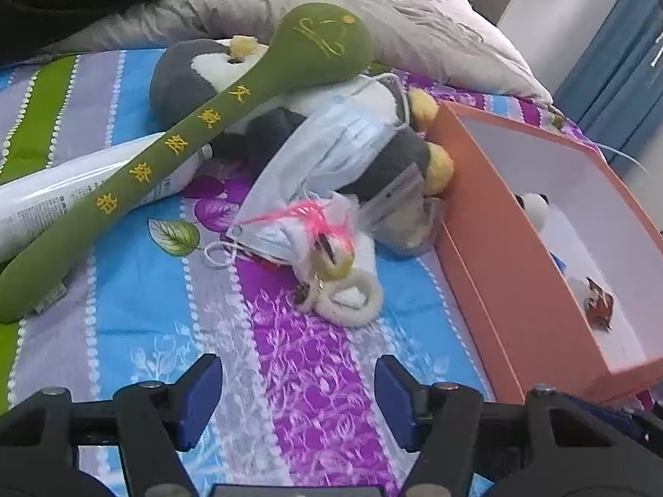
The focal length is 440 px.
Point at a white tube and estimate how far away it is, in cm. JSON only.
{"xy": [6, 216], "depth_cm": 28.0}
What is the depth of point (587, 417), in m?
0.077
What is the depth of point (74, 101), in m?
0.429
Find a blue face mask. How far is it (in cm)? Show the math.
Location: (330, 150)
Endpoints: (274, 155), (330, 197)
Apparent size = sqrt((330 - 274)**2 + (197 - 155)**2) = 70 px
True size ~ 6.2 cm
Depth = focal length * true size / apparent size = 440 * 6.2 / 70 = 39.0 cm
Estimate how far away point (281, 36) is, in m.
0.392
